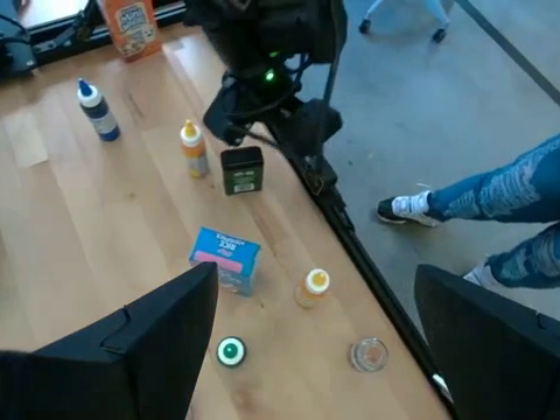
Q: Is the fingertip distance to the dark green pepper tin at (243, 170) shorter than 300 mm? Yes or no?
A: No
